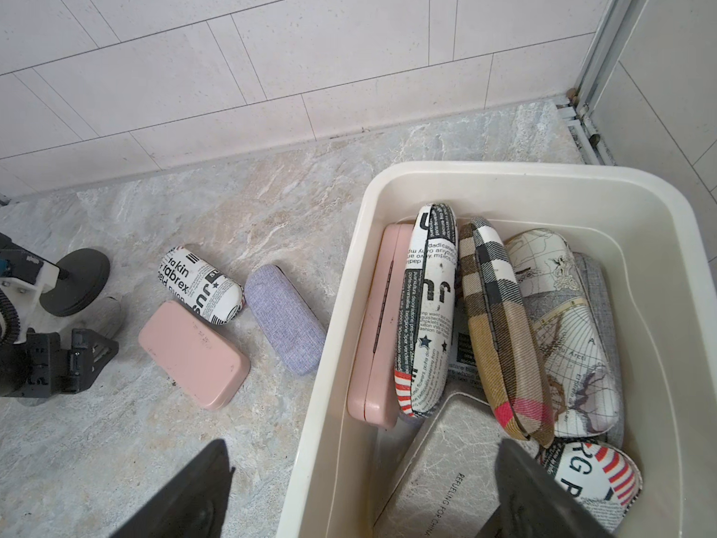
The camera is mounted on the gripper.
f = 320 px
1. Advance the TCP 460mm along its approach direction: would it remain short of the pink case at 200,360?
no
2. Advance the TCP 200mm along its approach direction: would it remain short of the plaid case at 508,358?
no
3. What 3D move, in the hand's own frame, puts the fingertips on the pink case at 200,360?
The fingertips will meet the pink case at 200,360 after a gripper-frame move of 20.1cm left, 18.3cm down and 24.9cm forward.
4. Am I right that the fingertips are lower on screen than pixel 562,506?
No.
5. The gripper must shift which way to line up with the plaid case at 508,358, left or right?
Confirmed: right.
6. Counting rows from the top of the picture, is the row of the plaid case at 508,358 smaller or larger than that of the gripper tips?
The row number is smaller for the plaid case at 508,358.
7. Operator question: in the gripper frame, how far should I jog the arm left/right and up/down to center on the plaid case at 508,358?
It's 9.3cm right and 4.5cm down in the gripper's frame.
